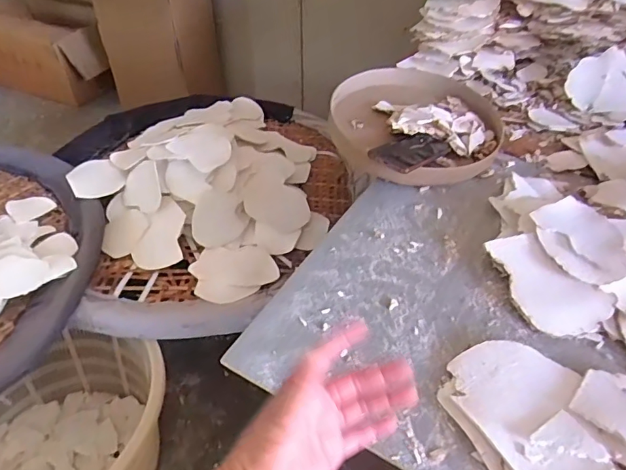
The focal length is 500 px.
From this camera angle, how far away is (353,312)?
0.605m

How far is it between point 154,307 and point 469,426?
2.072 feet

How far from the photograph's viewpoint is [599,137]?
0.829 meters

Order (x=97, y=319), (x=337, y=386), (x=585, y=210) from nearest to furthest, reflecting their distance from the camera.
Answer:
(x=337, y=386), (x=585, y=210), (x=97, y=319)

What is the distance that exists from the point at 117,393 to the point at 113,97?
1373 mm

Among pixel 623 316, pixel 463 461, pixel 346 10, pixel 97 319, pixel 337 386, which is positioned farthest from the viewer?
pixel 346 10

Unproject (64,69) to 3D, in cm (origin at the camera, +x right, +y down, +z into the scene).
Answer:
(-93.3, -62.0, 186.0)

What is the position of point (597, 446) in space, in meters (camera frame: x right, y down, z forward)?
(0.262, 0.194, 0.455)

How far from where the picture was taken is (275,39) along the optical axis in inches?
69.91

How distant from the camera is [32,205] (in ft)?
3.590

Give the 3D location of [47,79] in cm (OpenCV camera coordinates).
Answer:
(-101.5, -59.3, 189.3)

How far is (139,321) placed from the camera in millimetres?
879

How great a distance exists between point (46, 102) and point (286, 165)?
127.5cm

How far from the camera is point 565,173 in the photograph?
2.622 ft

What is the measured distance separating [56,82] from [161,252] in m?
1.248

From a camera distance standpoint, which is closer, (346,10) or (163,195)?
(163,195)

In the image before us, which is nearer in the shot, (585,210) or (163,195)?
(585,210)

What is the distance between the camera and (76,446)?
987mm

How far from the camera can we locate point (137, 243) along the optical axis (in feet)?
3.392

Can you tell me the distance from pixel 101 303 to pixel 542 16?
102.7cm

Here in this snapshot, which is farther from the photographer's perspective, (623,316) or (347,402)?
(623,316)

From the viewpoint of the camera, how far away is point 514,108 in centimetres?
98.0

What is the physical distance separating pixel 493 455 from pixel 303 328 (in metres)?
0.243
